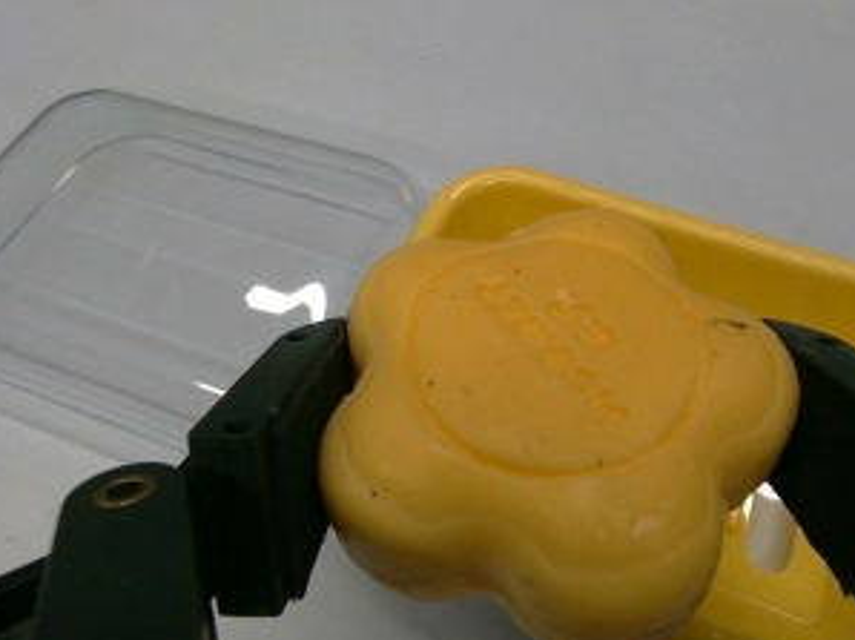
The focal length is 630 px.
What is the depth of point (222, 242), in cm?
19.2
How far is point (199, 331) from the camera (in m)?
0.18
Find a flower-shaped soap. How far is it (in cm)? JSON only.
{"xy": [560, 426], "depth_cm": 6.8}
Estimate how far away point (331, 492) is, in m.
0.07
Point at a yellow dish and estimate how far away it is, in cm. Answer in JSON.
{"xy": [776, 618], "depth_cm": 13.1}
